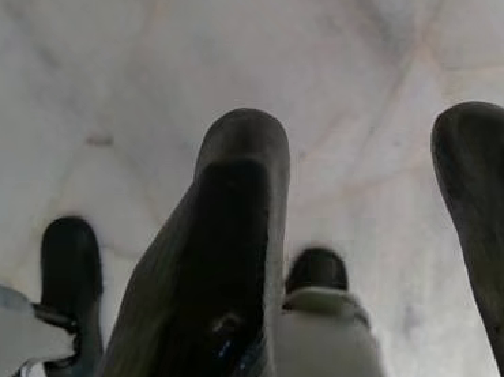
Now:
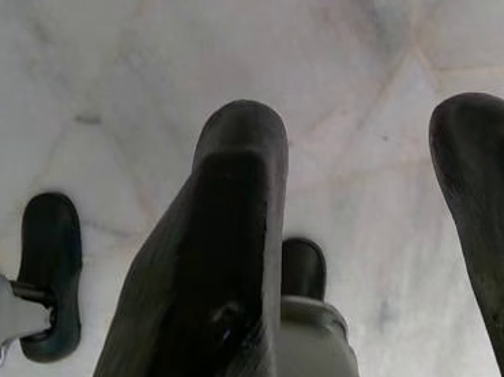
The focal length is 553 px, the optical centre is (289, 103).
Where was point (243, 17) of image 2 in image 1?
[248, 30]
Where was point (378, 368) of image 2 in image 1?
[406, 375]
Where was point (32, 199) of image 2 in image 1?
[49, 225]
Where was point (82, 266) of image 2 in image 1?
[103, 290]
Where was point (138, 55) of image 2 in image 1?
[146, 74]
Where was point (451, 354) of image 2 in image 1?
[480, 356]
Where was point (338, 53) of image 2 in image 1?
[345, 60]
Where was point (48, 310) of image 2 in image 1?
[71, 337]
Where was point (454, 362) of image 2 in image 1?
[483, 364]
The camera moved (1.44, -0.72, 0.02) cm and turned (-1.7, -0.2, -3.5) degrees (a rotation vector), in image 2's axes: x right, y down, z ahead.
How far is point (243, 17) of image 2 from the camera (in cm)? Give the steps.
In image 1: (248, 30)
Lens distortion: small
Without the rotation = (248, 30) rotated by (1.7, 0.2, 3.5) degrees = (255, 11)
Shift in x = 255 - 243 = 12 px
Pixels from centre = 255 - 289 = -34 px
Depth = (focal length · move right - pixels from centre · move ahead) / shift = (553 · 1.44 - (-34) · 0.02) / 12 = (796.32 - (-0.68)) / 12 = 797 / 12 = 66.4 cm
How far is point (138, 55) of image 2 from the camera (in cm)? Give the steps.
In image 1: (146, 74)
Lens distortion: small
Without the rotation = (146, 74) rotated by (1.7, 0.2, 3.5) degrees = (150, 49)
Shift in x = 150 - 138 = 12 px
Pixels from centre = 150 - 289 = -139 px
Depth = (focal length · move right - pixels from centre · move ahead) / shift = (553 · 1.44 - (-139) · 0.02) / 12 = (796.32 - (-2.78)) / 12 = 799.1 / 12 = 66.6 cm
